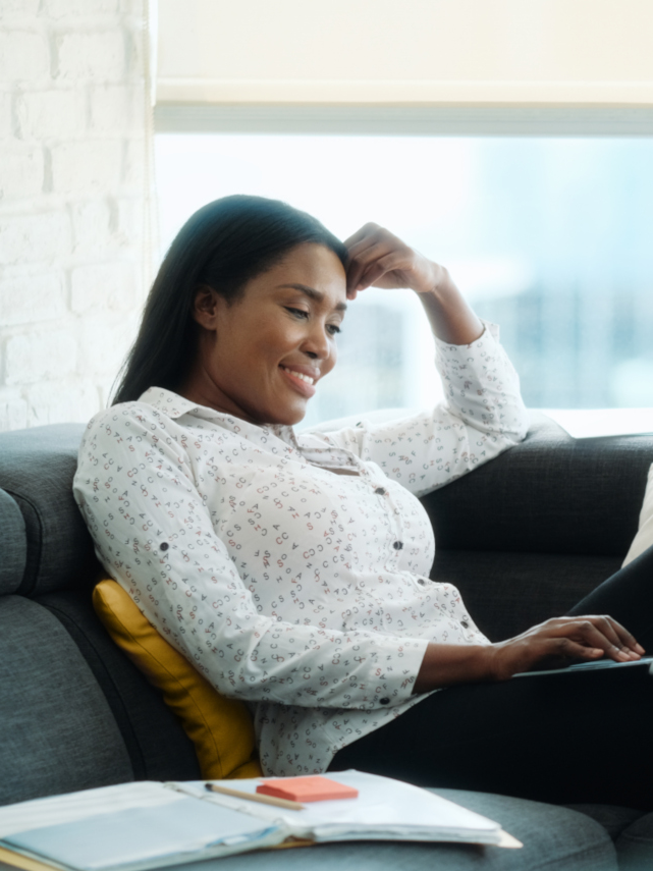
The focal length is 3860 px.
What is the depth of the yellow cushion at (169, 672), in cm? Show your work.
Endpoints: (111, 578), (241, 776)
Real size ≈ 25.3 cm
Size in the image = sqrt((241 - 111)^2 + (776 - 578)^2) = 237 px
Distance from the camera = focal length * real size / size in the image = 3860 * 25.3 / 237 = 412.1 cm
